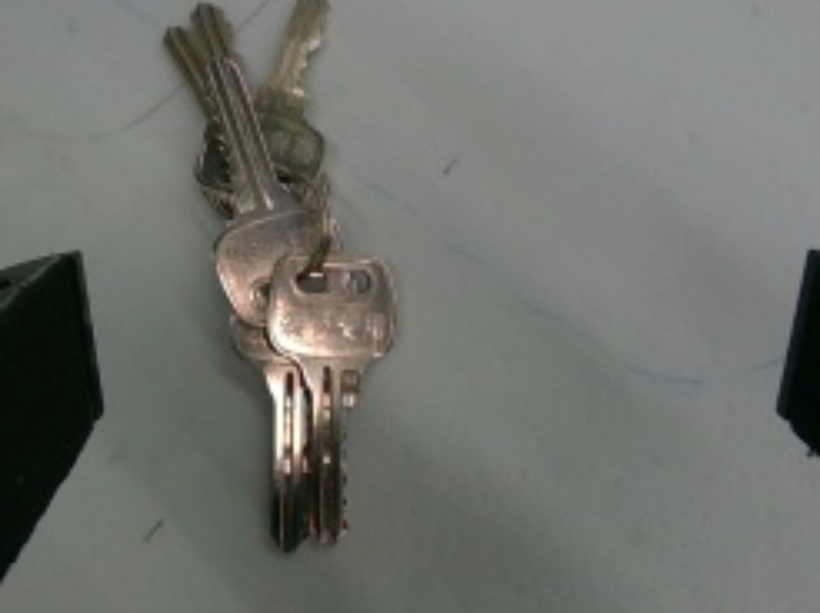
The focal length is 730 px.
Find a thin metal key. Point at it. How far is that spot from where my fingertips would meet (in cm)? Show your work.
Where the fingertips would meet: at (416, 291), depth: about 11.2 cm
Thin metal key: at (331, 314), depth: about 13.5 cm
Ahead = object depth - fingertip depth = 13.5 - 11.2 = 2.3 cm
Right of the fingertips: about -1.4 cm
Down from the fingertips: about 0.6 cm
Distance = sqrt(ahead^2 + right^2 + down^2) = sqrt(2.3^2 + (-1.4)^2 + 0.6^2) = 2.8 cm
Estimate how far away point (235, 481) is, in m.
0.133
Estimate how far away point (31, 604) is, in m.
0.128
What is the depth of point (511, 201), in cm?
14.6
